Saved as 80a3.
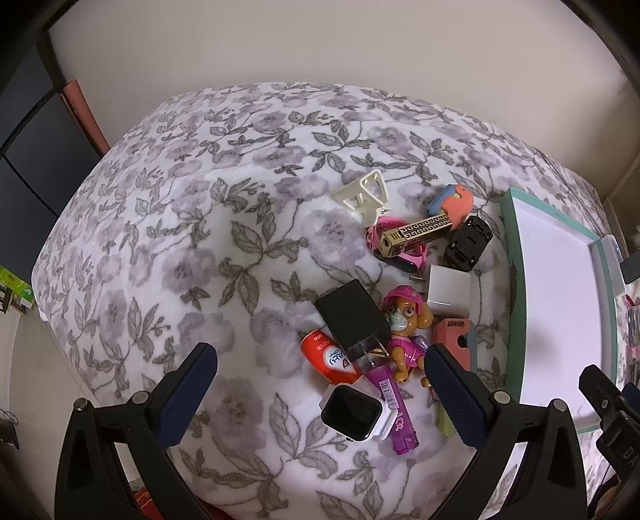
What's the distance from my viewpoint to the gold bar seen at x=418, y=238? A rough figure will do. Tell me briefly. Roughly 205 millimetres.
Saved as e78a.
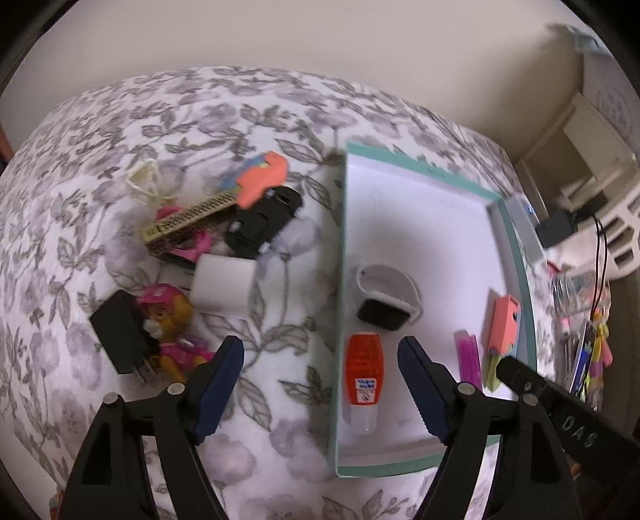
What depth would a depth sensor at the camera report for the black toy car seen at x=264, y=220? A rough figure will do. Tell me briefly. About 184 millimetres.
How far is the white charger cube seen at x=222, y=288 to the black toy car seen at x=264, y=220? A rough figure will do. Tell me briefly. Close to 62 millimetres.
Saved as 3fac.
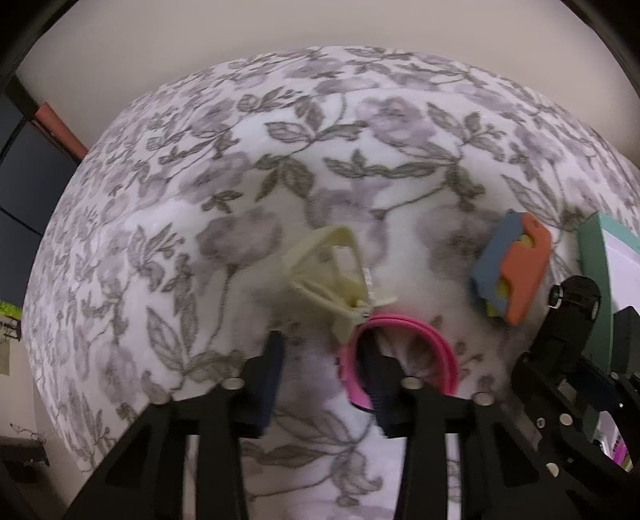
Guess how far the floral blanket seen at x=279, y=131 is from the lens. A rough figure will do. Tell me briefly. Roughly 190 millimetres from the viewpoint.
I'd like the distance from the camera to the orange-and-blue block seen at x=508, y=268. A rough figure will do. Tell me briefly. Roughly 102 millimetres from the viewpoint.
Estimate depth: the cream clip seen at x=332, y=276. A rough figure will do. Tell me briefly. Approximately 133 millimetres.
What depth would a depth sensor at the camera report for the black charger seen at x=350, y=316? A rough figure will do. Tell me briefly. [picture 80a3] Looks like 181 millimetres.
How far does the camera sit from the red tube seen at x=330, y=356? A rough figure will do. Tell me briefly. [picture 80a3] 179 millimetres, roughly.
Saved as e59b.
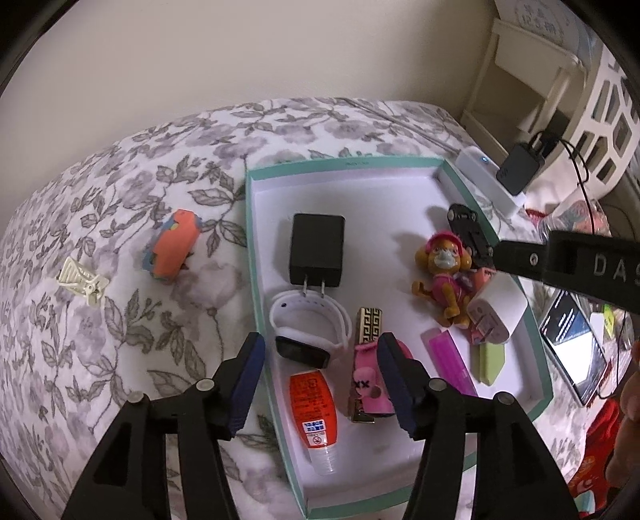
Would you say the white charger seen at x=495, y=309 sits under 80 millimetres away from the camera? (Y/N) N.
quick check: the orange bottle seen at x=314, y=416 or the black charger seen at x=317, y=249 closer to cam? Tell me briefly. The orange bottle is the nearer one.
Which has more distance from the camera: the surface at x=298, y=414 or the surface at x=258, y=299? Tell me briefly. Farther: the surface at x=258, y=299
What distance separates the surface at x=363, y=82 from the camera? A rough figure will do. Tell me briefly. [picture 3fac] Estimated at 199 millimetres.
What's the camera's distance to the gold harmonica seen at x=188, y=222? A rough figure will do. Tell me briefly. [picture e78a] 162 millimetres.
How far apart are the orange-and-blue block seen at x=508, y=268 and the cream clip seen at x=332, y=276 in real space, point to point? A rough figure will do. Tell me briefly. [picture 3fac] Straight line: 98 millimetres.
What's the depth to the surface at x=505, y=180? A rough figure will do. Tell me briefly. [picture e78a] The surface at x=505, y=180 sits about 343 millimetres away.
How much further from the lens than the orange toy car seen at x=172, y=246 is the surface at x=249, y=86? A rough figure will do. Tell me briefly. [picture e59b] 146 millimetres farther.
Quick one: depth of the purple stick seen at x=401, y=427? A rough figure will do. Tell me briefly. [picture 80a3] 161 millimetres.
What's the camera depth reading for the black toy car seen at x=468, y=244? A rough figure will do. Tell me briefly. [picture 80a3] Around 208 millimetres.
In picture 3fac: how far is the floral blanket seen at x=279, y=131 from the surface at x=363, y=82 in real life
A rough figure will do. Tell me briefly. Looks like 113 millimetres.
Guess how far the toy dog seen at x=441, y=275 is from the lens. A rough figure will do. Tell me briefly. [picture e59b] Somewhere near 179 millimetres.
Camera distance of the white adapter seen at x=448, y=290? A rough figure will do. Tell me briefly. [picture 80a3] About 191 millimetres from the camera.
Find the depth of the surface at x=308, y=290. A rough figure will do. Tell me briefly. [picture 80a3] 228 millimetres.
